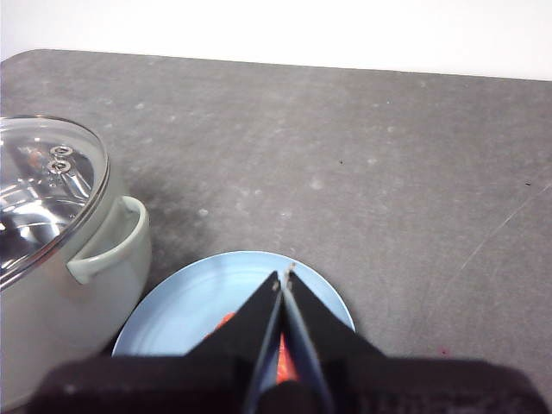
Prompt: In terms of distance from the camera, does the point at [264, 228] exceed the blue plate at [186, 311]? Write 1 for yes and 0 for no.
Response: 1

Prompt: How far do you reckon the point at [279, 232] is from the blue plate at [186, 311], in m? Number only.
Response: 0.132

Prompt: In this picture, how far from the camera is the point at [279, 232], in m? Number only.
Response: 0.436

Prompt: Depth reading at the point at [435, 175], in m? Number only.
Response: 0.487

Prompt: is the point at [137, 163] more distant from the lens than the point at [320, 360]
Write 1 for yes and 0 for no.
Response: 1

Prompt: What's the range from the camera to the point at [531, 131], in m? Number only.
Response: 0.539

